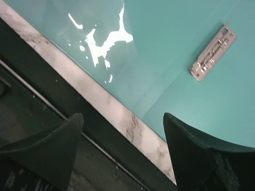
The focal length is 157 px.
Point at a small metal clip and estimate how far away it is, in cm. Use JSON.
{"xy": [212, 53], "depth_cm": 24.3}
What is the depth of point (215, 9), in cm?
24.2
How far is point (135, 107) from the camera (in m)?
0.227
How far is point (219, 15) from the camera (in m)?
0.245
